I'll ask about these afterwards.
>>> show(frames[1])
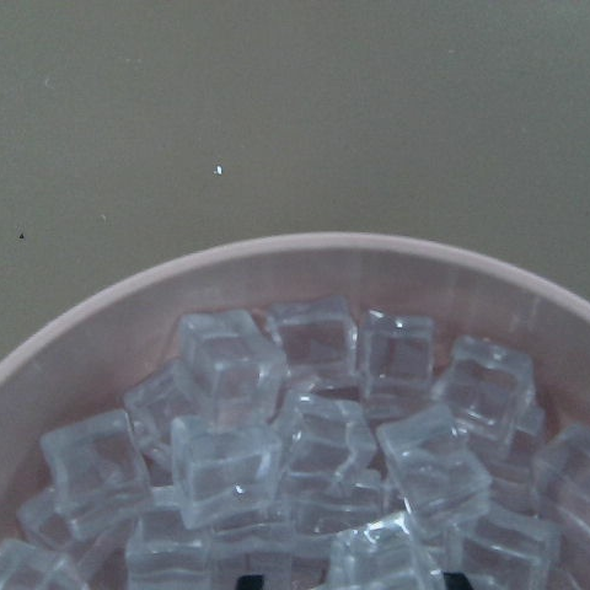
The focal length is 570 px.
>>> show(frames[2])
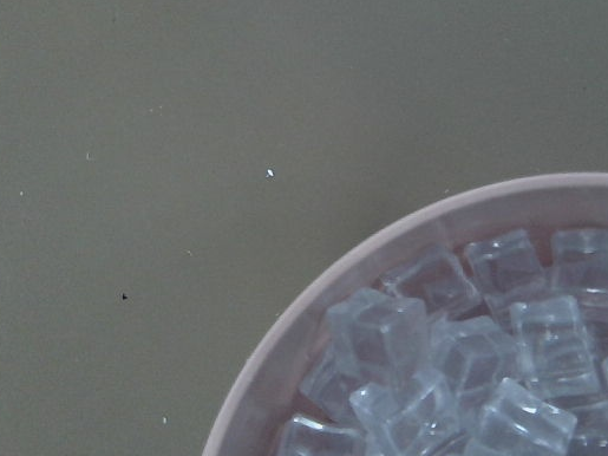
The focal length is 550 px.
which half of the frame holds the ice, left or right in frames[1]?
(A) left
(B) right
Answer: A
